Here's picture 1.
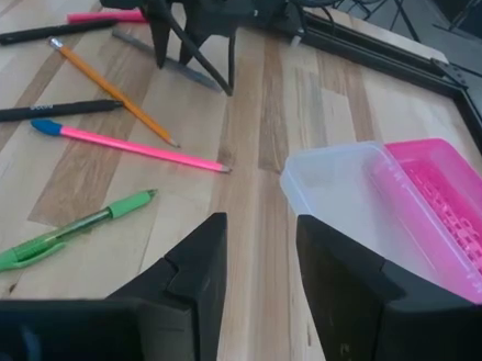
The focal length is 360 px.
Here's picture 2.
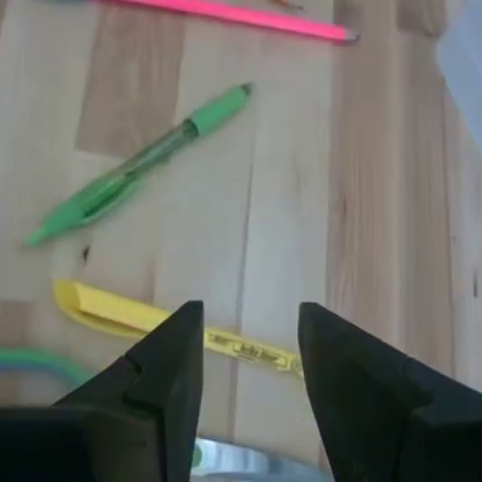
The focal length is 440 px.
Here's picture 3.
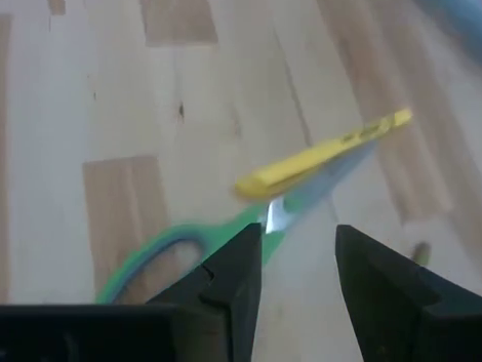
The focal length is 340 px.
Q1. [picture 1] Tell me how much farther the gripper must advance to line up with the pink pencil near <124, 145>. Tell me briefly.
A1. Around 21.5 cm forward.

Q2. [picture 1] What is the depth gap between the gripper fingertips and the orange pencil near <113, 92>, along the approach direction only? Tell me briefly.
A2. 26.9 cm or so.

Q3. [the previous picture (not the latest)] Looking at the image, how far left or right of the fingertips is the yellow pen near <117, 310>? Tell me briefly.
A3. Best guess: 5.2 cm left.

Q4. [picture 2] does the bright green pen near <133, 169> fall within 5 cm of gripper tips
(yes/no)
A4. No.

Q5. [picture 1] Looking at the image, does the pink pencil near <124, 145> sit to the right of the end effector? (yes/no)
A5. No.

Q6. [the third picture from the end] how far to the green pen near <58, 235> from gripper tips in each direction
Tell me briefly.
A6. About 13.3 cm left, 8.0 cm down and 12.6 cm forward.

